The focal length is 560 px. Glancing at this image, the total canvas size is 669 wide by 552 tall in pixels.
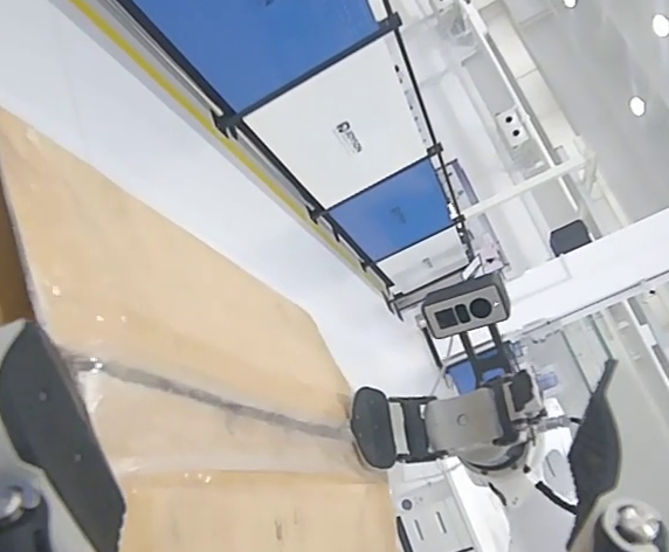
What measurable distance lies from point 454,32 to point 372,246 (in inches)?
127.31

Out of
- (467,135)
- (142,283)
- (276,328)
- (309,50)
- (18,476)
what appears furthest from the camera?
(467,135)

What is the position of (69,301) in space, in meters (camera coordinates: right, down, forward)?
(-0.091, 0.008, 0.190)

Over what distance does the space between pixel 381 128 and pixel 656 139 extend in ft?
13.00

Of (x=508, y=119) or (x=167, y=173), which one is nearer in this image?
(x=167, y=173)

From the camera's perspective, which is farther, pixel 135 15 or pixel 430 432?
pixel 135 15

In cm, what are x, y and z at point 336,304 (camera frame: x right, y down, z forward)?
(1.9, 20.0, 384.5)

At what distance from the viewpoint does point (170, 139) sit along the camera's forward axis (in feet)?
8.21

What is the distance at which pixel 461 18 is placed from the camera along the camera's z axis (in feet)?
21.74

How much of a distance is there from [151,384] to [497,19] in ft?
24.98

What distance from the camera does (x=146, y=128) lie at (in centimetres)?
233.0

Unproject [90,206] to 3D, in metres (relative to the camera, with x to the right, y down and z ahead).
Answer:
(-0.103, -0.030, 0.237)

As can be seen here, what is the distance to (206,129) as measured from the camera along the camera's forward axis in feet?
9.63

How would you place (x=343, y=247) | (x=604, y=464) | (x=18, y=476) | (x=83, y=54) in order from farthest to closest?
(x=343, y=247), (x=83, y=54), (x=604, y=464), (x=18, y=476)

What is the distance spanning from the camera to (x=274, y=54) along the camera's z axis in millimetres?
2926

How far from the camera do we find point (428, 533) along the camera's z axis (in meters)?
2.84

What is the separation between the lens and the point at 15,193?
19.4 cm

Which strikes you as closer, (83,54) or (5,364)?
(5,364)

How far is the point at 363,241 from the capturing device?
15.447 feet

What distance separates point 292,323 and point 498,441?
17.2cm

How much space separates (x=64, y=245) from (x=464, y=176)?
6.51 m

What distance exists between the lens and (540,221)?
635.3 centimetres

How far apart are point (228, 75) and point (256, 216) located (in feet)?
2.39
